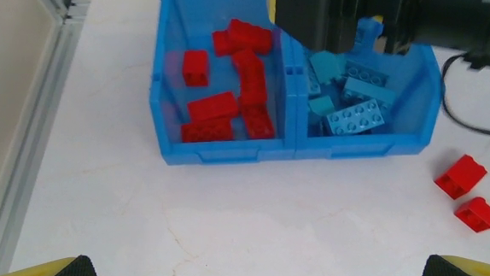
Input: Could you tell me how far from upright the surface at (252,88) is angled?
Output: about 84 degrees
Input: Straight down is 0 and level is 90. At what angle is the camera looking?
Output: about 26 degrees
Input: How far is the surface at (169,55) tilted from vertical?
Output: about 3 degrees
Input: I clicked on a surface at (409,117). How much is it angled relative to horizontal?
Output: about 86 degrees
